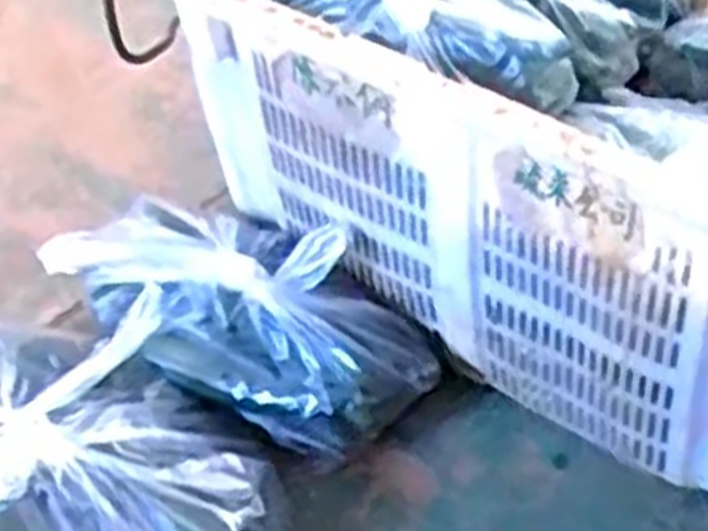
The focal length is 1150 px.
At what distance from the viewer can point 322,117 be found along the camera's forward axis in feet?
3.07

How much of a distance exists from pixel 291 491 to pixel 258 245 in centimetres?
23.0

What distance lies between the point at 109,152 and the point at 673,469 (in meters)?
0.70

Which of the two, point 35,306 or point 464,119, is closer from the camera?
point 464,119

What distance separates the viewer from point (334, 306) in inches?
40.02

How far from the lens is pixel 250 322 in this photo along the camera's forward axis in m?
0.96

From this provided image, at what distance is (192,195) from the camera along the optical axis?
125.9 cm

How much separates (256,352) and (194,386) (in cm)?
6.5

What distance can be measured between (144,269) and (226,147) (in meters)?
0.14

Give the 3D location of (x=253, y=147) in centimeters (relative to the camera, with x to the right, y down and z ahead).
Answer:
(-9.1, -10.7, 105.2)

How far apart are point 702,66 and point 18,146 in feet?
2.50

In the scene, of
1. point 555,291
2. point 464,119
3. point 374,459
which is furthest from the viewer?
point 374,459

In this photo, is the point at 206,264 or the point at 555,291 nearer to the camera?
the point at 555,291

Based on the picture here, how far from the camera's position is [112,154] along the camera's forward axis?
1.27m

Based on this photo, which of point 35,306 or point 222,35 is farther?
point 35,306

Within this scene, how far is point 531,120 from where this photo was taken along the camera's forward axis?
760 millimetres

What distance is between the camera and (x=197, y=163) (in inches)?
48.99

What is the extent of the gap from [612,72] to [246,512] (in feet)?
1.58

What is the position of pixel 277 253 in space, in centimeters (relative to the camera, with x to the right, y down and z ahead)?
(-6.7, -1.1, 102.9)

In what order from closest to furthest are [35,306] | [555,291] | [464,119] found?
[464,119], [555,291], [35,306]

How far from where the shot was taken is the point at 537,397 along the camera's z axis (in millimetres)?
993

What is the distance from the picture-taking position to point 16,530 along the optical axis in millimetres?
847

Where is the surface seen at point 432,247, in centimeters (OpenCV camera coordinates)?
(6.5, -1.5, 94.6)
